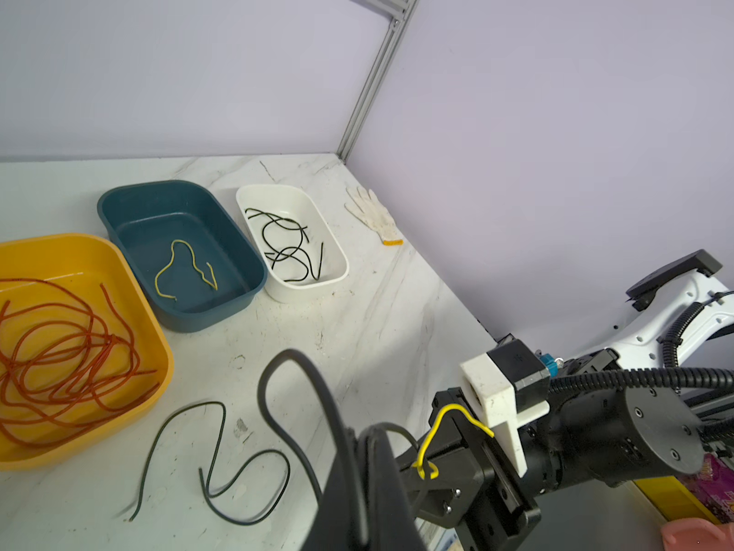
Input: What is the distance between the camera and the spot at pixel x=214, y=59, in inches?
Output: About 23.1 inches
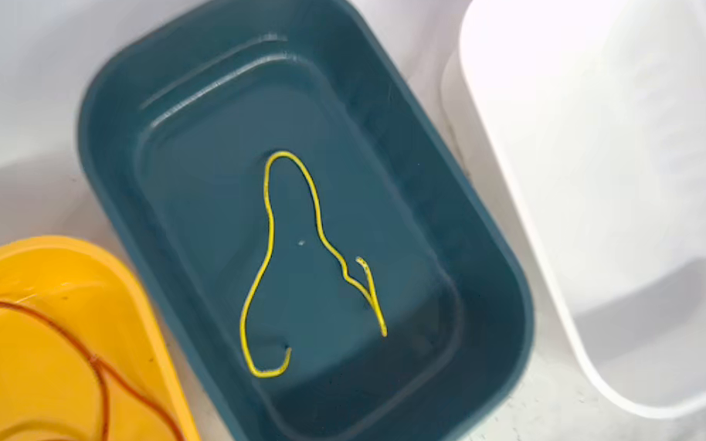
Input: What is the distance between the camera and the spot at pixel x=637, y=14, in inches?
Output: About 13.9 inches
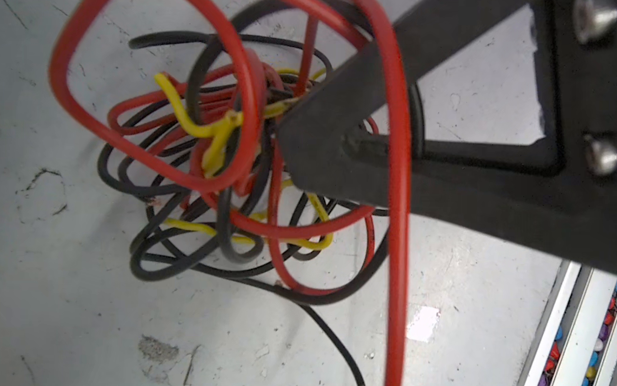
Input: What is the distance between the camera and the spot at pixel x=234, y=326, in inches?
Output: About 8.3 inches
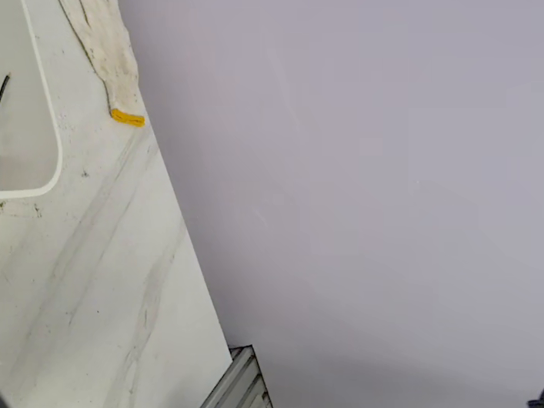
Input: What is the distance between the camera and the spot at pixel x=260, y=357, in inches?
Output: About 32.8 inches
